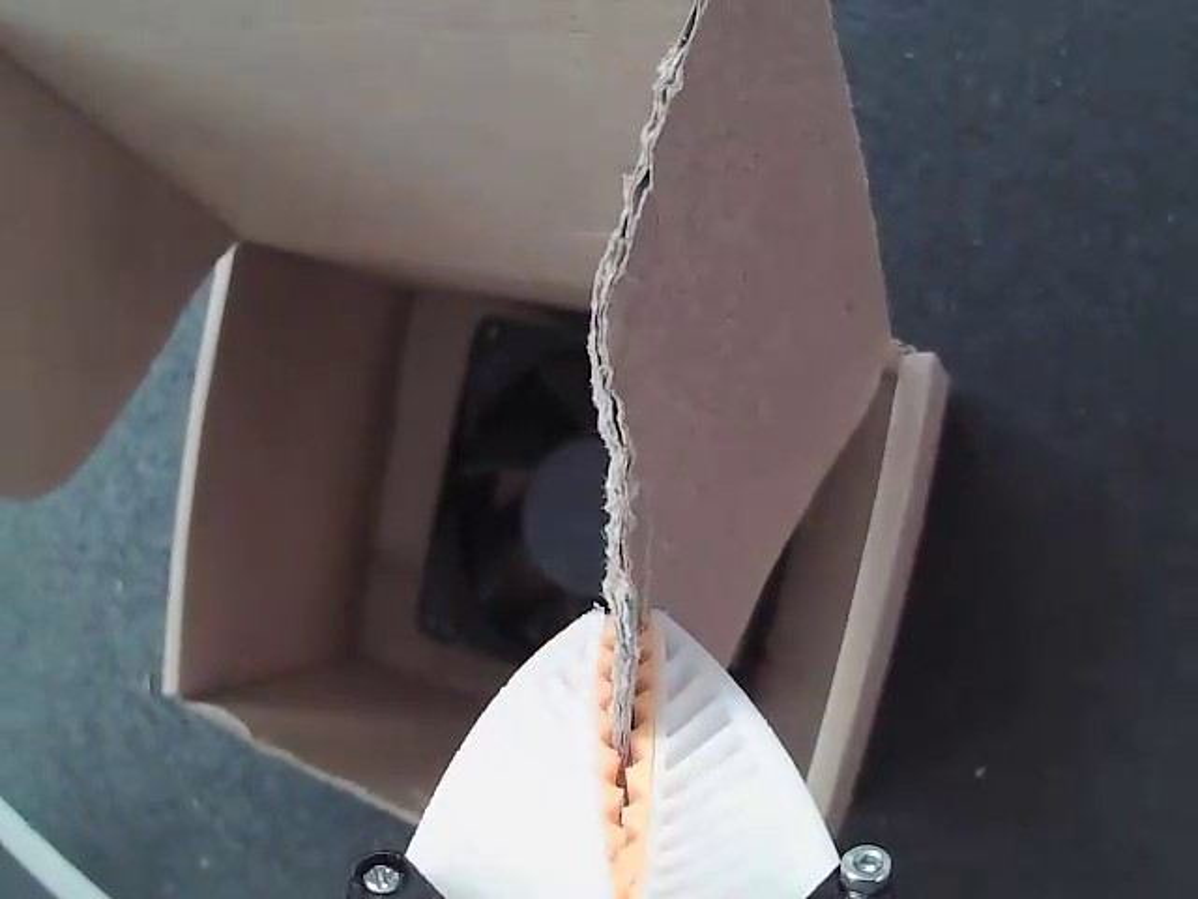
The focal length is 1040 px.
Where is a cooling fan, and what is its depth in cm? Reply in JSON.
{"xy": [534, 515], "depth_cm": 29.9}
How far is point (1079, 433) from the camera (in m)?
0.258
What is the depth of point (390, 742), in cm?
26.8
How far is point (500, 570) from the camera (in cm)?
30.7
